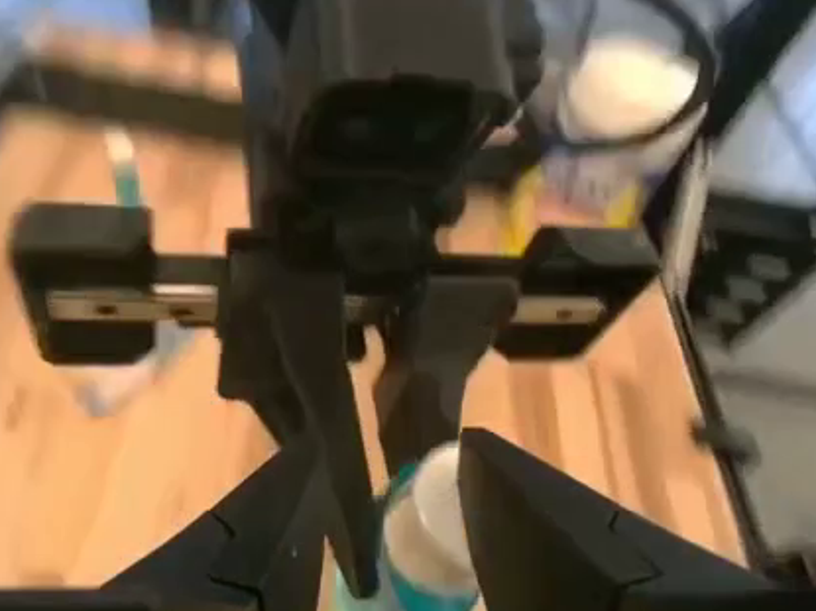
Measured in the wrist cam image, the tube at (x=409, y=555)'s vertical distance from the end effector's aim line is 0.020 meters down.
